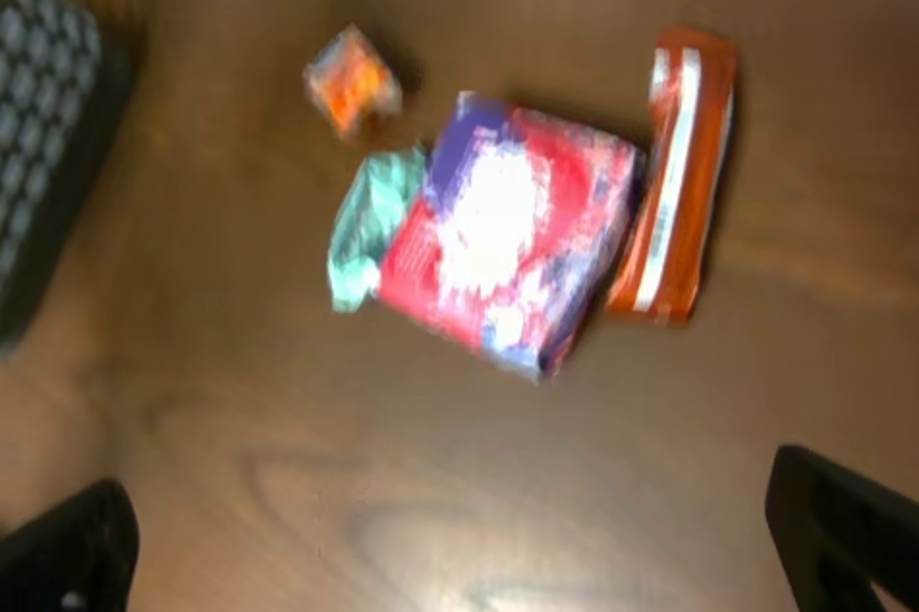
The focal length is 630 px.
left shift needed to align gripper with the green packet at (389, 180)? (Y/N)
Y
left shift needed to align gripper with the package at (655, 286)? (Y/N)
N
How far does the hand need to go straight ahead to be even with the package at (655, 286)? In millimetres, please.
Around 237 mm to go.
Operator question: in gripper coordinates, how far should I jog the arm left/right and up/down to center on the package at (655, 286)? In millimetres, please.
The in-plane displacement from the gripper axis to the package at (655, 286) amounts to 119 mm right and 70 mm down.
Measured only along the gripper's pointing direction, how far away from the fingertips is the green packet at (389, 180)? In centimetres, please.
31.6 cm or so.
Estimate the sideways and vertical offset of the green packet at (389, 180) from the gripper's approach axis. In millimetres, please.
It's 30 mm left and 33 mm down in the gripper's frame.
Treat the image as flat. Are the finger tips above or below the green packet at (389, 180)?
The finger tips appear below the green packet at (389, 180) in the image.
